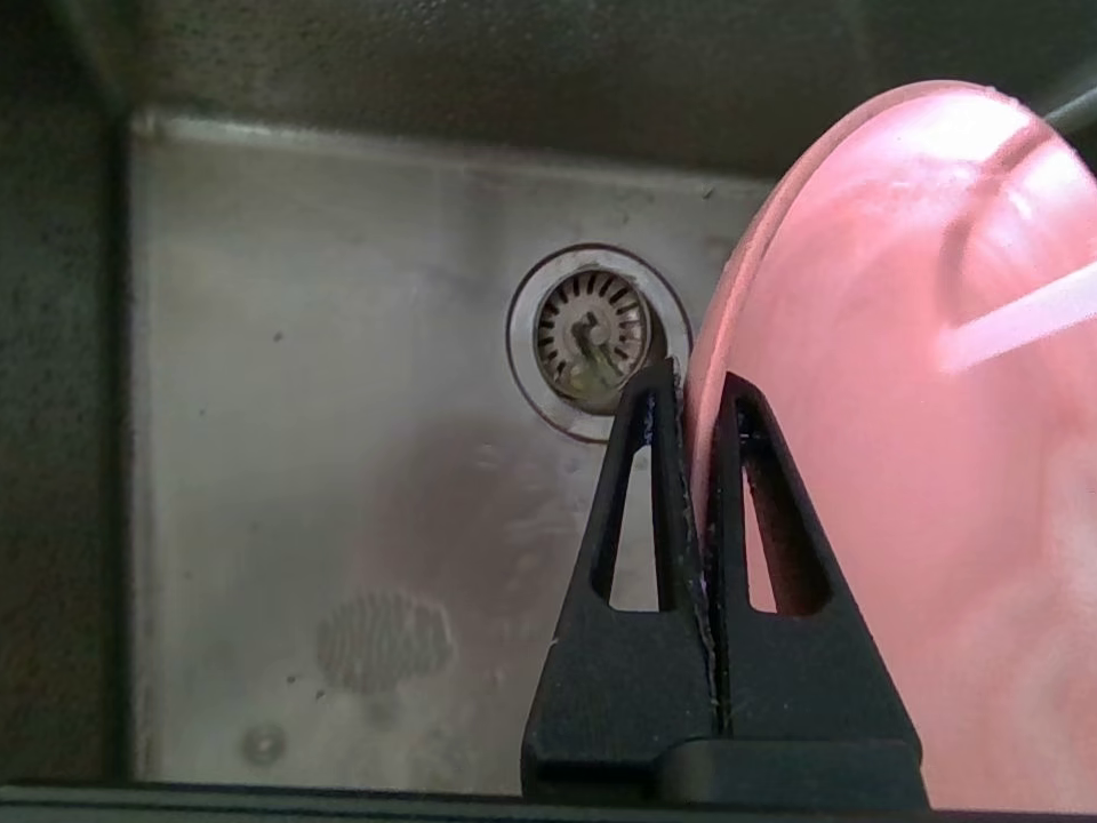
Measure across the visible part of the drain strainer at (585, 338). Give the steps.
Physical span ≈ 10.1 cm
Endpoints: (524, 394), (656, 274)
Span in pixels = sqrt((656 - 524)^2 + (394 - 274)^2) = 178 px
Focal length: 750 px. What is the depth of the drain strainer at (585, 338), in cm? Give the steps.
Distance = focal length * physical span / span in pixels = 750 * 10.1 / 178 = 42.6 cm
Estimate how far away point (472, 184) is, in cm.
37.0
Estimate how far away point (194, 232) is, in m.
0.321
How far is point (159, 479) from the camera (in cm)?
32.0
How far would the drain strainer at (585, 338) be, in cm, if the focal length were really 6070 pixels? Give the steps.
Distance = focal length * physical span / span in pixels = 6070 * 10.1 / 178 = 344.4 cm
